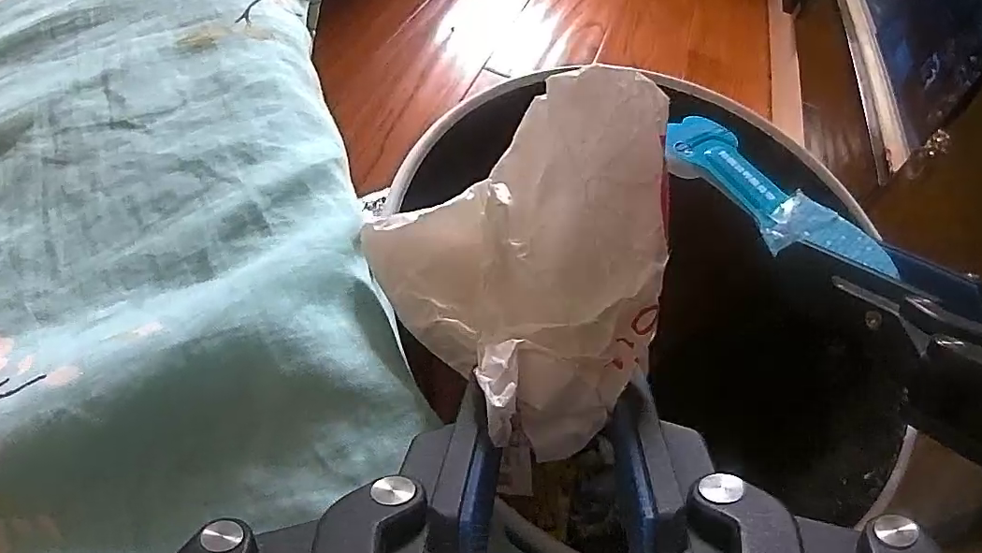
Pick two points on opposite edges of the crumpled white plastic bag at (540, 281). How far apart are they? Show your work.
Real size ~ 5.1 cm
Opposite edges: (441, 359), (665, 186)
Apparent size = sqrt((665 - 441)**2 + (359 - 186)**2) = 283 px
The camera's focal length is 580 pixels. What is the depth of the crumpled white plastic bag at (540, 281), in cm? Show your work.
Depth = focal length * real size / apparent size = 580 * 5.1 / 283 = 10.5 cm
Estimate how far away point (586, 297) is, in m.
0.098
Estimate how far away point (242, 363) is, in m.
0.105
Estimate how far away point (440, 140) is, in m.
0.185
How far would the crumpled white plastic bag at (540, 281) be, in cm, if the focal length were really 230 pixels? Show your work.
Depth = focal length * real size / apparent size = 230 * 5.1 / 283 = 4.1 cm
